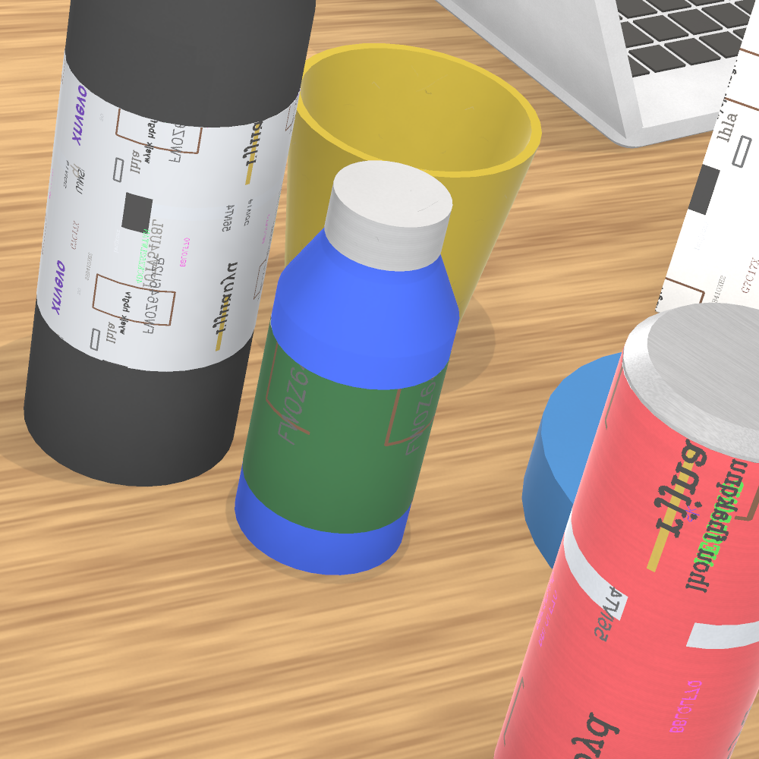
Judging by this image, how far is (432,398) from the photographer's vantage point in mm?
554

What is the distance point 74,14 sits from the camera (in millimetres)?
525

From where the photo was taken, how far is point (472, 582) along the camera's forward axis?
22.98 inches

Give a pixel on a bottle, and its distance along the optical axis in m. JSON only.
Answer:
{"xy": [351, 376], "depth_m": 0.536}

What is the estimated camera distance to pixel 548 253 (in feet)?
2.377

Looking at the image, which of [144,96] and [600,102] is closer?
[144,96]

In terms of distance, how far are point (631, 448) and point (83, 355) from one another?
17.9 cm

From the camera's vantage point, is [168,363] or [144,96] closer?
[144,96]

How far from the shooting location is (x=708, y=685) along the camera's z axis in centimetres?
47.0

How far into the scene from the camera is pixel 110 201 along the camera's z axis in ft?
1.762

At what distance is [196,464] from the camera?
59.4 centimetres

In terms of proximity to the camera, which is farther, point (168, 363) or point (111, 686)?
point (168, 363)

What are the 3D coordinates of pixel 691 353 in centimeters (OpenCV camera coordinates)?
(6.5, -0.5, 44.9)

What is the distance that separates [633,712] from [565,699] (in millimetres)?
17

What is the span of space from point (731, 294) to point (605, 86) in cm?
11.2

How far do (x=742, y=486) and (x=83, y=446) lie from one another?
0.213 m

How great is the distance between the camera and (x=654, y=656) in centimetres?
46.5

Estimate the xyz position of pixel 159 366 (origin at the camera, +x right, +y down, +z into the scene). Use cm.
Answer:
(-5.8, -0.3, 56.5)
